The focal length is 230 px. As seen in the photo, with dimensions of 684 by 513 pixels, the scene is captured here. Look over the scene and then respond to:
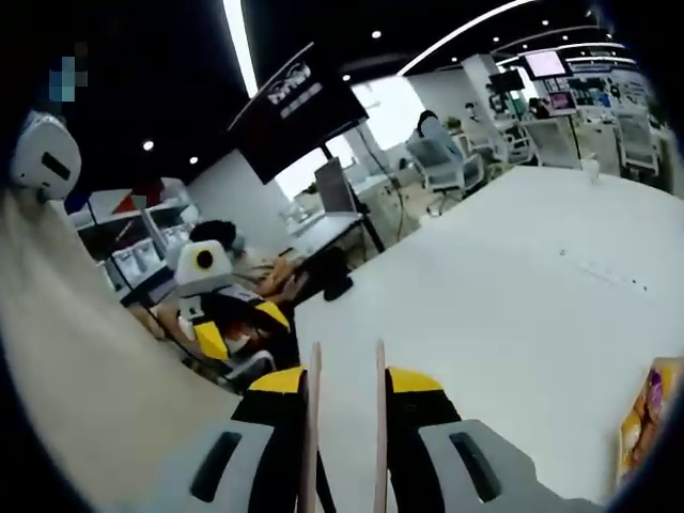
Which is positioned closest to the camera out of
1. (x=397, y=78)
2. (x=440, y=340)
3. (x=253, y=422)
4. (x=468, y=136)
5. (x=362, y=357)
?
(x=253, y=422)

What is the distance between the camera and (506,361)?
0.25m

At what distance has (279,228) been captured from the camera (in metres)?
4.61

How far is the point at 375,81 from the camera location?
3.86 meters

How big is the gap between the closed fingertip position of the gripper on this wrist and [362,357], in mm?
315

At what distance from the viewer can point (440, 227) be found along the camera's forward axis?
2.301 ft

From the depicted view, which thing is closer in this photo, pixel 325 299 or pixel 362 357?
pixel 362 357

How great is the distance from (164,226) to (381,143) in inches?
171.30

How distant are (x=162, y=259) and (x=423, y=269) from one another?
2.14 metres

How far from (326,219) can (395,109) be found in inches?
182.50

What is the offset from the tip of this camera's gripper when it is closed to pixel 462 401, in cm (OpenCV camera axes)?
(15.1, 13.3, 11.4)

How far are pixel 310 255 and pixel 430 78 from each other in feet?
19.58

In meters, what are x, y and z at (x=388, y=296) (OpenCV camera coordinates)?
(0.106, 0.077, 0.541)

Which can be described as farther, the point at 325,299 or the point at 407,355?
the point at 325,299

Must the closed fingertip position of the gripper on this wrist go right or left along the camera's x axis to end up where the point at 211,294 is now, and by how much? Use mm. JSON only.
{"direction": "left", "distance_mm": 181}

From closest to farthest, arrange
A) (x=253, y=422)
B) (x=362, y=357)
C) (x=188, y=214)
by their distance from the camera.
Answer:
(x=253, y=422) → (x=362, y=357) → (x=188, y=214)

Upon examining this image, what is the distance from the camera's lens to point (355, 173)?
4.17 m

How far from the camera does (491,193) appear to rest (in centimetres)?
70.8

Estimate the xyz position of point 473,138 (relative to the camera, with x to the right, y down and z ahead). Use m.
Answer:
(1.890, -1.858, 2.553)

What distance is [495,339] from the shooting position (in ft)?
0.96

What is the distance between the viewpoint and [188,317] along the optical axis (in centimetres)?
20.2

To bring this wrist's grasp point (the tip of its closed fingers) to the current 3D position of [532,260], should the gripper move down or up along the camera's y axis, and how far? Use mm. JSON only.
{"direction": "up", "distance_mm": 66}

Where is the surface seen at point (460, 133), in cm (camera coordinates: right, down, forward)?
(179.7, -206.3, 277.4)

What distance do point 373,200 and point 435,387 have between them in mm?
2440

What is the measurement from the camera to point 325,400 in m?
0.36

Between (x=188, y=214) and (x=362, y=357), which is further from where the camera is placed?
(x=188, y=214)

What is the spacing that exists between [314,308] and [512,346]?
536 mm
